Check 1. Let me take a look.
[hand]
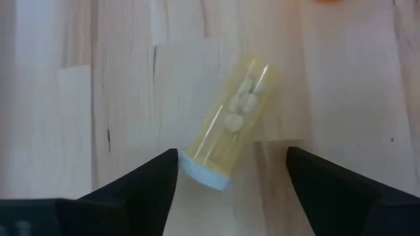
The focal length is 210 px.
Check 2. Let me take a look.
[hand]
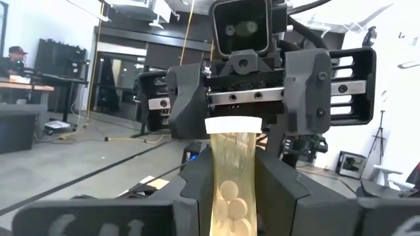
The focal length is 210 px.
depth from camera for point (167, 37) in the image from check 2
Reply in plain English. 502.2 cm, roughly.
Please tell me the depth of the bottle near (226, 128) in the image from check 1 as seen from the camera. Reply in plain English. I'd estimate 11.0 cm.
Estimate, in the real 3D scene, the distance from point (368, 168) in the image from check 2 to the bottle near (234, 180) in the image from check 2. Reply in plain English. approx 584.3 cm
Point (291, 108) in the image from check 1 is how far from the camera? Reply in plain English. Estimated at 11.3 cm.
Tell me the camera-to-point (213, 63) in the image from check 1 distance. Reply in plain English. I'd say 12.3 cm.
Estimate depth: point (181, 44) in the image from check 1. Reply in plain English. 12.8 cm or so.
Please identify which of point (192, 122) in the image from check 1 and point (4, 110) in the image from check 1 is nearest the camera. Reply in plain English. Point (192, 122) in the image from check 1 is closer.
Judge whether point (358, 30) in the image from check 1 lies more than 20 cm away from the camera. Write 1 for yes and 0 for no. 0
